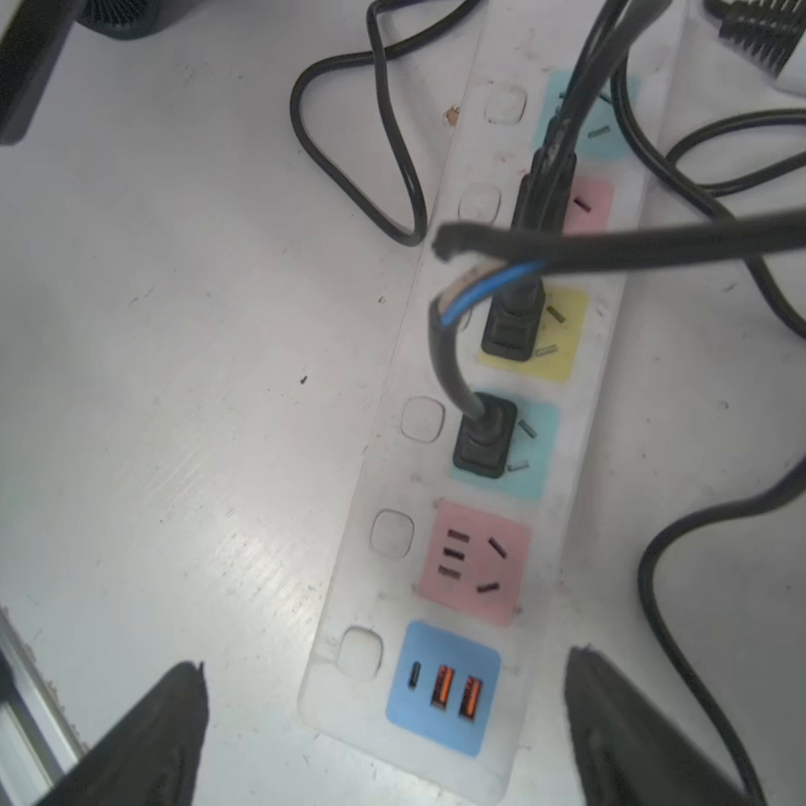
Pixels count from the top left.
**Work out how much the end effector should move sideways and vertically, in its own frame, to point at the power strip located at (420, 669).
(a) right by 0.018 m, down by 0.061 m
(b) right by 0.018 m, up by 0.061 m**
a

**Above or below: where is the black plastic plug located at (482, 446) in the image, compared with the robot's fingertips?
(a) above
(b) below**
a

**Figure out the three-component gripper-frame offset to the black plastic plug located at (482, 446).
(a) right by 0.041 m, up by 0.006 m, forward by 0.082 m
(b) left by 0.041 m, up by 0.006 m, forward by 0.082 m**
a

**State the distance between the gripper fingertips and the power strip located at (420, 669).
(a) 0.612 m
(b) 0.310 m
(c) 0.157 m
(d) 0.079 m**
d

